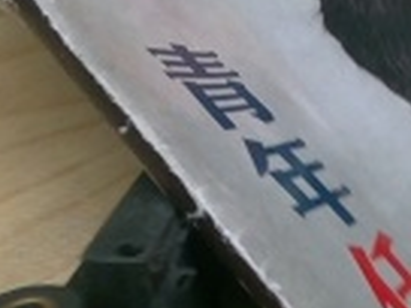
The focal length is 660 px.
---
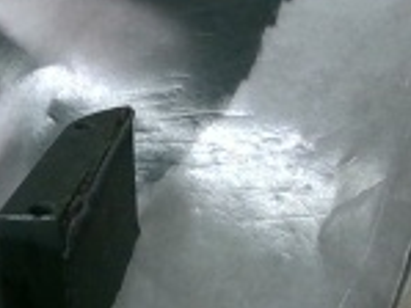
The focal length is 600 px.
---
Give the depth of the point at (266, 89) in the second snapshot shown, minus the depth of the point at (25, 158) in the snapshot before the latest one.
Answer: -22mm.
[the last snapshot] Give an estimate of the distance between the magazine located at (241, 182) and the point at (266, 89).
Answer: About 17mm.
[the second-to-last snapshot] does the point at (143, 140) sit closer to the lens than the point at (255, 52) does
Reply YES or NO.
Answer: YES.
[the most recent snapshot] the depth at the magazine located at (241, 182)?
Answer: About 93mm.
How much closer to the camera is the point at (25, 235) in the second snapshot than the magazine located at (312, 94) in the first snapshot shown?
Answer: 38mm.
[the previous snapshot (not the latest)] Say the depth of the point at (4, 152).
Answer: About 121mm.
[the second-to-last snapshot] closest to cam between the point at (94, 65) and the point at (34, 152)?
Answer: The point at (94, 65).
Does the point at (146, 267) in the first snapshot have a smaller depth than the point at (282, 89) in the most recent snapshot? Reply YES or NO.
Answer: YES.
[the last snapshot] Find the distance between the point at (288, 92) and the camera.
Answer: About 97mm.
